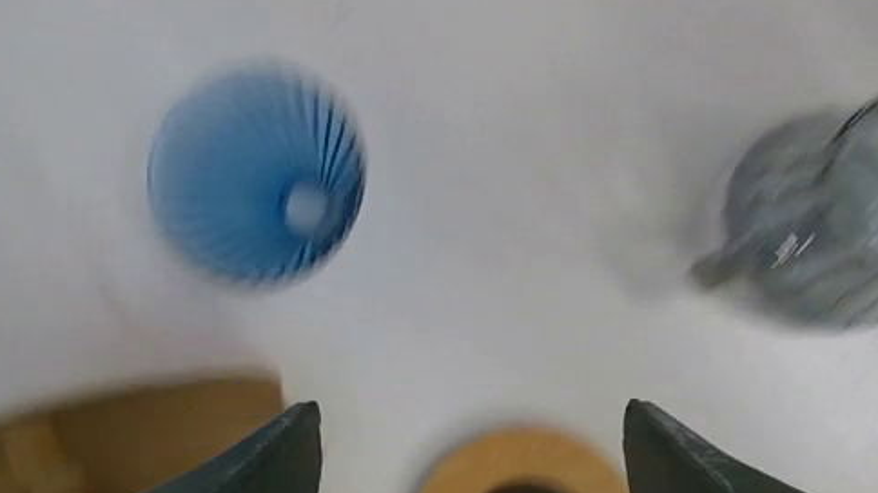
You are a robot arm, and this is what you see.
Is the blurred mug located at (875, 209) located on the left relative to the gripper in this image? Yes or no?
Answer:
No
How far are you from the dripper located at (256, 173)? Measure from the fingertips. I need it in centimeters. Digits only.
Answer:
22.7
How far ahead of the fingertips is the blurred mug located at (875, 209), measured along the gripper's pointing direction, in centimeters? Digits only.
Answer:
12.4
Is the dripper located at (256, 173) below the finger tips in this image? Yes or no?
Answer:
No
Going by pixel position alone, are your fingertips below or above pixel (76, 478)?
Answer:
Above
